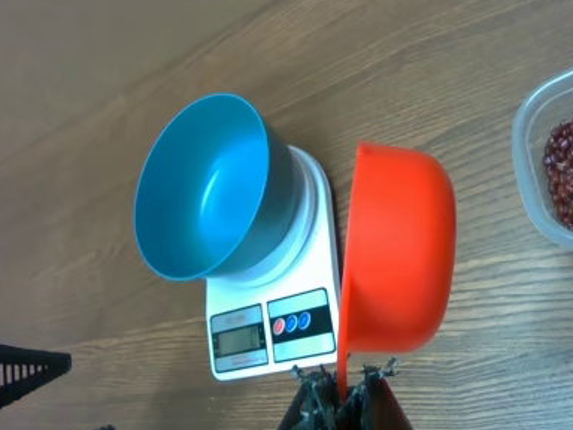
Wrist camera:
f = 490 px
Input: Check if pixel [190, 160] is closer to camera than pixel [272, 33].
Output: yes
Input: Tell me the distance between the camera and pixel [400, 97]. (Unit: centimetres)
Output: 44.4 cm
Input: Which one is farther, camera-wise: pixel [224, 197] or pixel [208, 57]?
Output: pixel [208, 57]
Input: Tell me if pixel [354, 55] is beyond 100 cm from the camera.
Output: no
Input: Camera-to-pixel [118, 135] range (centimetres)?
Output: 75.1 cm
Input: How far is pixel [354, 55] from pixel [272, 33] (centimetres)?
Output: 13.8 cm
Input: Please determine how far apart pixel [118, 135] and pixel [190, 160] are. (Unit: centimetres)
Output: 30.4 cm
Input: Estimate the real-world distance between pixel [208, 57] and pixel [400, 97]. (Unit: centimetres)
Output: 31.6 cm
